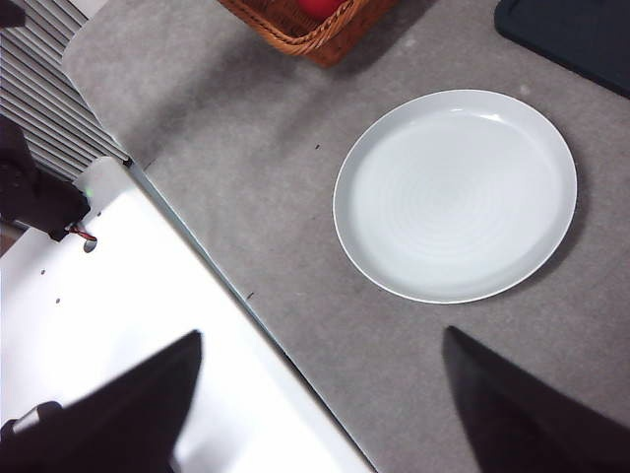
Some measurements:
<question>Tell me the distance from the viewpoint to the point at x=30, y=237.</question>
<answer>55.4 centimeters</answer>
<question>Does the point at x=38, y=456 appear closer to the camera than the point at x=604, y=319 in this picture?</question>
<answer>yes</answer>
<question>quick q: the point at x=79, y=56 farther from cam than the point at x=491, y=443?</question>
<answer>yes</answer>
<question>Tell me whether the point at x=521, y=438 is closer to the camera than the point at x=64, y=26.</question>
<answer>yes</answer>
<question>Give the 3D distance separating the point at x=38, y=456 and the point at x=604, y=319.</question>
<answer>32.6 centimeters</answer>
